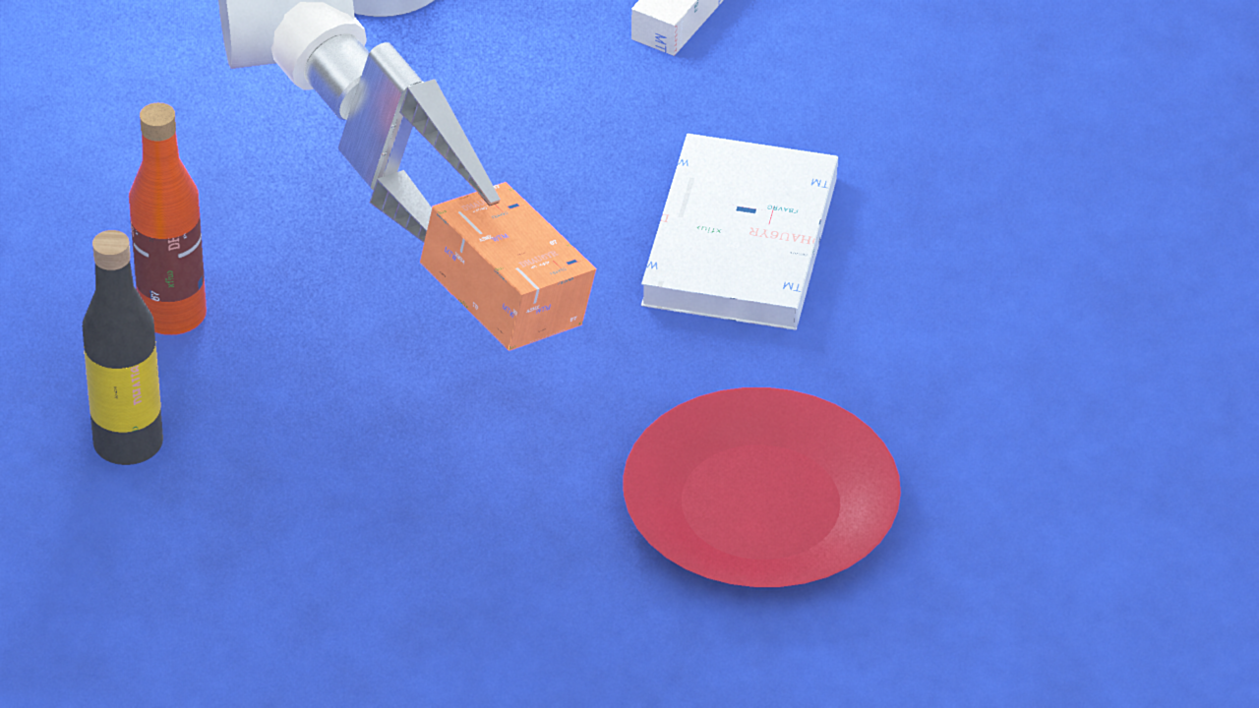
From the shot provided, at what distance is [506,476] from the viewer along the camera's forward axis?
3.918 metres

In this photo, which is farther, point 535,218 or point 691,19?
point 691,19

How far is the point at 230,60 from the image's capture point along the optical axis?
401.1 centimetres

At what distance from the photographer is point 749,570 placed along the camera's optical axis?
3.828 meters

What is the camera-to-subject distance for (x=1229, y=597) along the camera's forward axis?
12.567 ft

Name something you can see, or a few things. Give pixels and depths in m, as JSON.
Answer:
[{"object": "book", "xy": [740, 231], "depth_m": 4.101}, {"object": "plate", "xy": [761, 487], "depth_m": 3.908}]

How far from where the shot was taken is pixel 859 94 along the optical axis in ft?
14.029

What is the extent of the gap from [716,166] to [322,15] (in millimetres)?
410

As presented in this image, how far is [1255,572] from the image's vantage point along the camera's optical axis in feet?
12.634

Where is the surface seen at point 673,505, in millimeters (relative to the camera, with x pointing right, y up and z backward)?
(37, -128, -3887)

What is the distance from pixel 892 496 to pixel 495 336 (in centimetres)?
36.0

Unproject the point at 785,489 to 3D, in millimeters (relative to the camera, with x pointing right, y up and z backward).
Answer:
(132, -115, -3906)

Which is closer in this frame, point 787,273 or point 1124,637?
point 1124,637

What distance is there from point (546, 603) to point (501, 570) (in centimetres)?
5.2

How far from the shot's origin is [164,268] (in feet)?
13.054

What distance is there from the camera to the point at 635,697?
3742mm

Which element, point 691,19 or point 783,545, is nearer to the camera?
point 783,545

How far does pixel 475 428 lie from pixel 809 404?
28.7 cm
